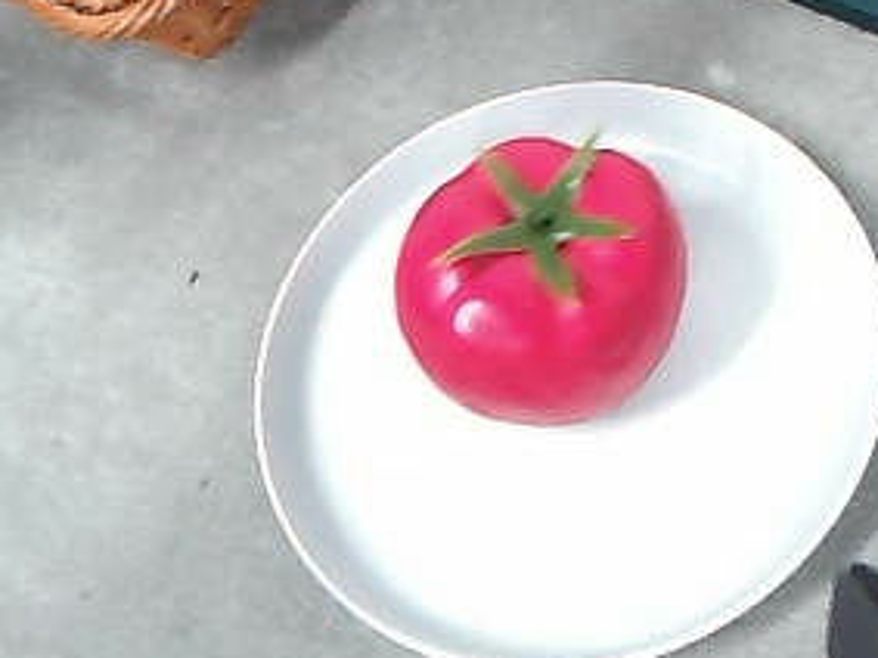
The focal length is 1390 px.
Camera-to-tomato at pixel column 541, row 274 range? Use inches. 14.3 inches
Please tell me the depth of the plate at pixel column 507, row 547 as seen from the camera. Use inches. 15.6 inches
Does the tomato at pixel column 541, row 274 measure wider than 6.8 inches across? Write 1 for yes and 0 for no. 0
